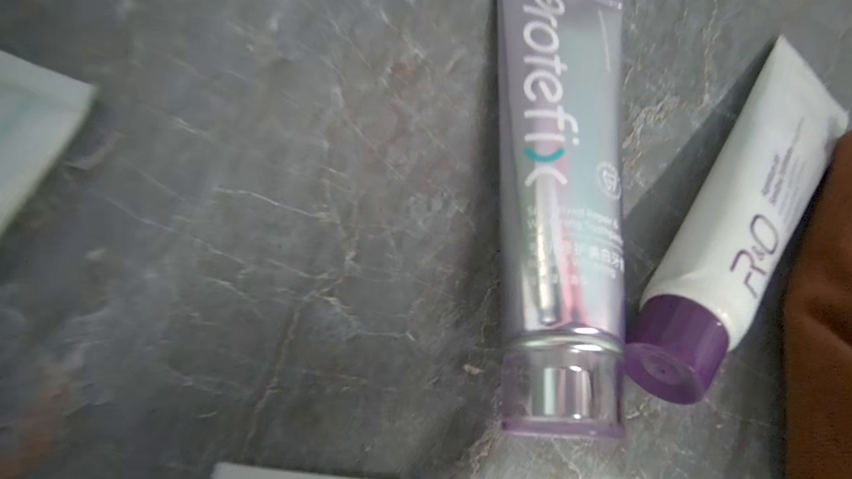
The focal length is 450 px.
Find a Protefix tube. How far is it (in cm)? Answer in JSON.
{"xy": [563, 171], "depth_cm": 13.0}
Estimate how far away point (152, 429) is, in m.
0.11
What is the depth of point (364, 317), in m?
0.13
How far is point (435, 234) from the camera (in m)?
0.14
